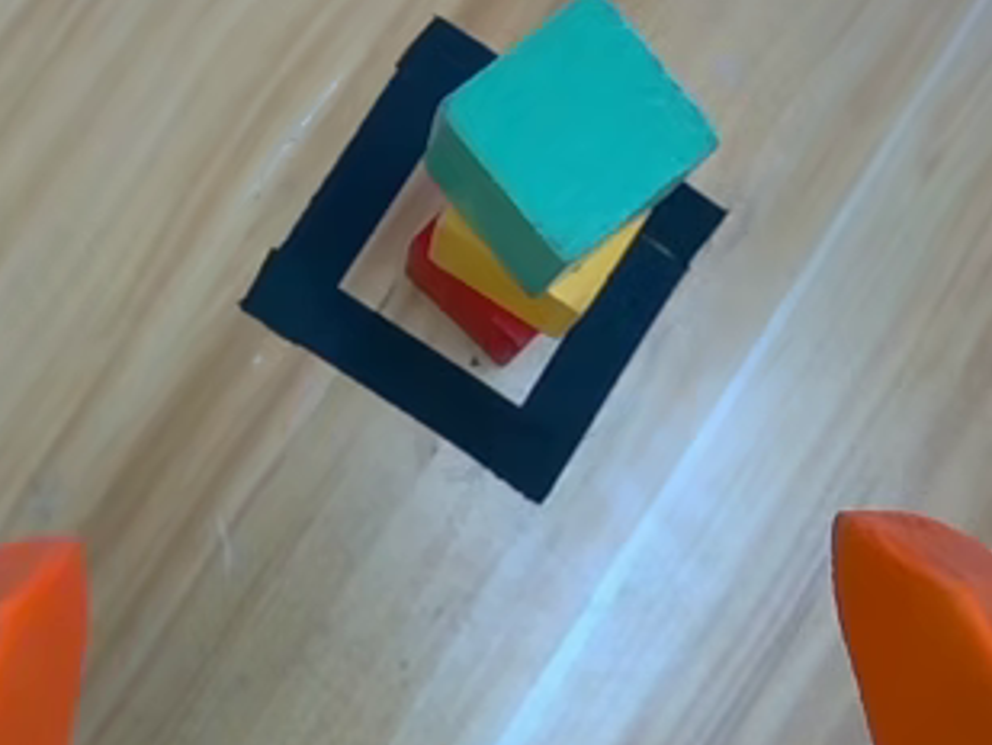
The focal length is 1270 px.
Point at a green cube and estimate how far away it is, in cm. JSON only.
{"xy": [569, 136], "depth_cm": 24.5}
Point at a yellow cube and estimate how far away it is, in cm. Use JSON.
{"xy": [463, 252], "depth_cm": 29.5}
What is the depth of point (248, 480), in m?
0.360
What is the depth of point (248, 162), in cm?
36.2
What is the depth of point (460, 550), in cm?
36.2
